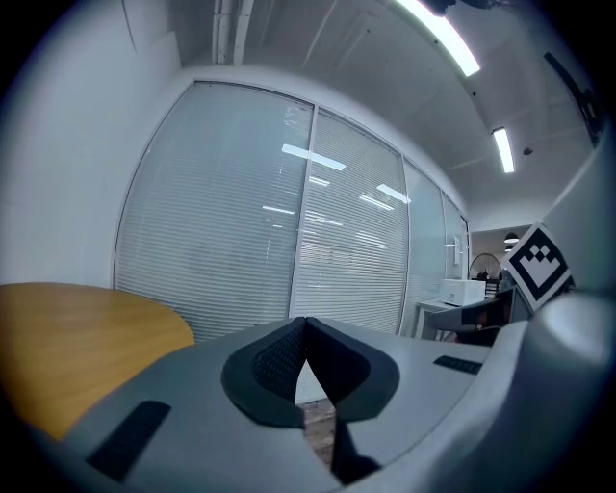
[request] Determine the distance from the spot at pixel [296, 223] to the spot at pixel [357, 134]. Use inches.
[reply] The direct distance between the spot at pixel [296, 223] and the spot at pixel [357, 134] works out to 36.9 in.
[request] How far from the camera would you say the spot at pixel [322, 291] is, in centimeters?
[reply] The spot at pixel [322, 291] has a depth from the camera of 75.4 cm.
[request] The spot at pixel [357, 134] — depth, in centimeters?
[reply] From where the picture was taken, the spot at pixel [357, 134] is about 96.3 cm away.
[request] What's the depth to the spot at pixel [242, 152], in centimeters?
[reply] The spot at pixel [242, 152] has a depth from the camera of 63.9 cm.
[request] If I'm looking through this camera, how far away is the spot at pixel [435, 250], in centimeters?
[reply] The camera sees the spot at pixel [435, 250] at a depth of 128.2 cm.
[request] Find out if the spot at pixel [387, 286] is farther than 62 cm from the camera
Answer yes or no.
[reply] Yes.
